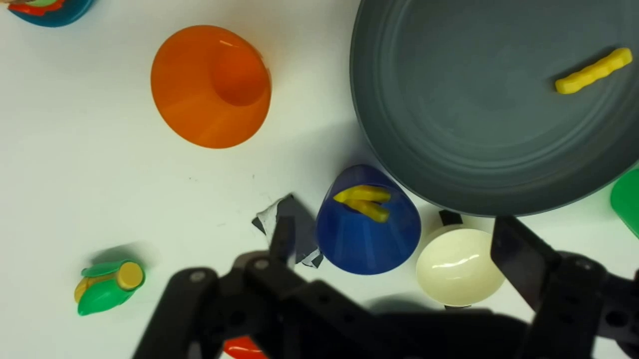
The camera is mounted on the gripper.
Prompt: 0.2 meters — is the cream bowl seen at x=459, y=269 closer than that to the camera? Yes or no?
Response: No

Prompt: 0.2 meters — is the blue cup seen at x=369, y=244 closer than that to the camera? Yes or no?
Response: No

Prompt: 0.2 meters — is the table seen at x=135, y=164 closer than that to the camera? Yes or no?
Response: No

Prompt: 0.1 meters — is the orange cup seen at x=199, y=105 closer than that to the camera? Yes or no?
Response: No

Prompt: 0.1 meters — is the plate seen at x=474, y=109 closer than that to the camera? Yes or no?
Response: No

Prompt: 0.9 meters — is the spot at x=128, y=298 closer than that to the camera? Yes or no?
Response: Yes

